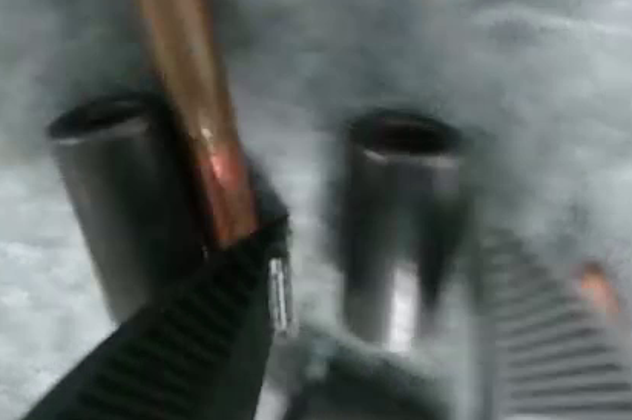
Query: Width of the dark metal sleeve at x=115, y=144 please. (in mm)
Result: Maybe 18mm.
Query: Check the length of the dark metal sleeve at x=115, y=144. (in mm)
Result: About 32mm.
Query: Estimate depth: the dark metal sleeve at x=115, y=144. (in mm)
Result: Close to 102mm.
